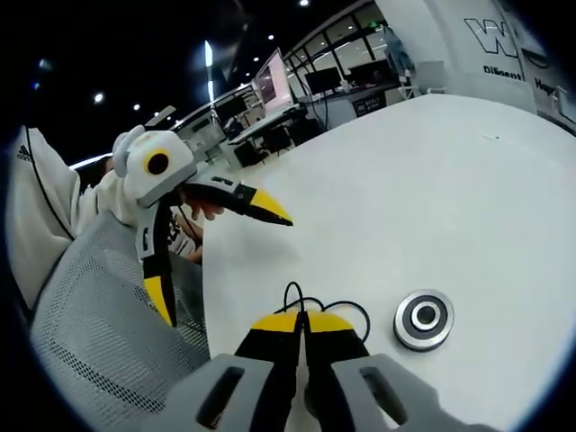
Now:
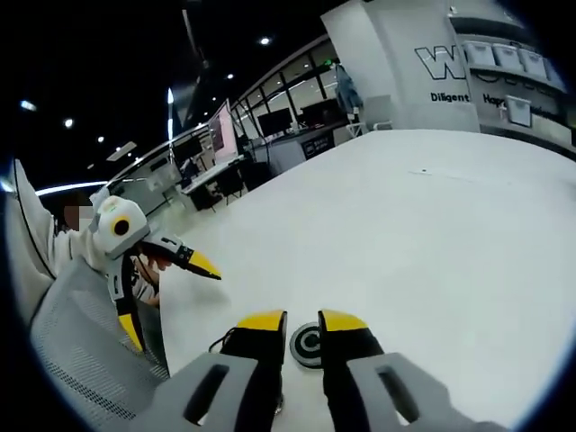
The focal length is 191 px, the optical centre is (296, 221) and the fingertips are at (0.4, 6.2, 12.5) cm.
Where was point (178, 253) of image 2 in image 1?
[236, 193]
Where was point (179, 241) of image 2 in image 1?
[236, 180]
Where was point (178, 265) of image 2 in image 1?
[234, 209]
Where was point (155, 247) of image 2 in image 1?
[203, 189]
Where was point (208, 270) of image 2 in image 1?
[276, 213]
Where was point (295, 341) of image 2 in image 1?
[403, 314]
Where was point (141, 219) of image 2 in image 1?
[186, 154]
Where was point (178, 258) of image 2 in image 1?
[236, 199]
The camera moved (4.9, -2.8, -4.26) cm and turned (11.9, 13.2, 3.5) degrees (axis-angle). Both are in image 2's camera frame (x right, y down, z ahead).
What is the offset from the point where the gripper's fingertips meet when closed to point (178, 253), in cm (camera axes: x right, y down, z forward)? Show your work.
Same point in image 1: (236, 193)
Lens distortion: too large to triangulate
Depth ~ 21.5 cm
Right of the camera ~ -15.6 cm
Down from the camera ~ 4.3 cm
From the fingertips = (right, down, depth) - fingertips = (-15.6, 4.3, 21.5) - (0.4, 6.2, 12.5) = (-16.0, -1.9, 9.0) cm
Would closing now pinch that exact spot? no
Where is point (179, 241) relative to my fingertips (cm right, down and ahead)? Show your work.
Same point in image 1: (236, 180)
Lens distortion: too large to triangulate
Depth ~ 22.8 cm
Right of the camera ~ -16.2 cm
Down from the camera ~ 2.8 cm
From the fingertips = (right, down, depth) - fingertips = (-16.2, 2.8, 22.8) - (0.4, 6.2, 12.5) = (-16.6, -3.4, 10.3) cm
Would closing now pinch that exact spot? no
